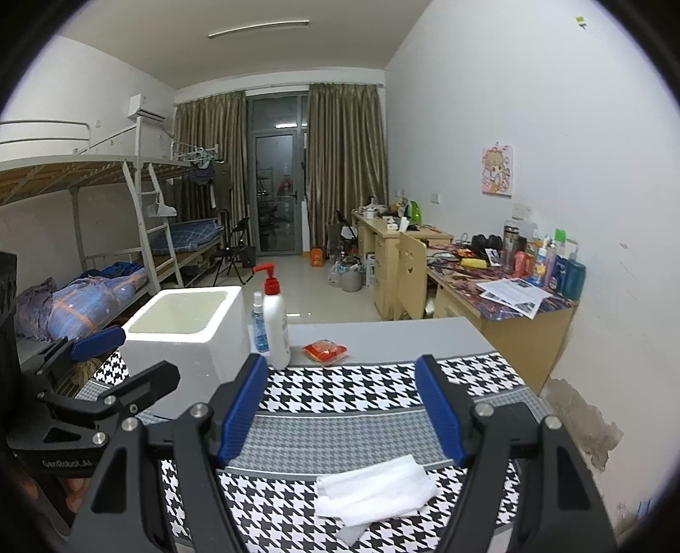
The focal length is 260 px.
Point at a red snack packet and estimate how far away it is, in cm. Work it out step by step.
Position in the image: (324, 352)
Edge pixels: (309, 357), (343, 345)
Apparent span = sqrt((343 - 309)^2 + (357 - 345)^2) = 36 px
Actual span ≈ 7.1 cm
Distance = focal length * actual span / apparent span = 260 * 7.1 / 36 = 51.3 cm
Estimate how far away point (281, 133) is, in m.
3.396
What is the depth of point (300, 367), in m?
0.479
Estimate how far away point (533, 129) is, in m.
0.834
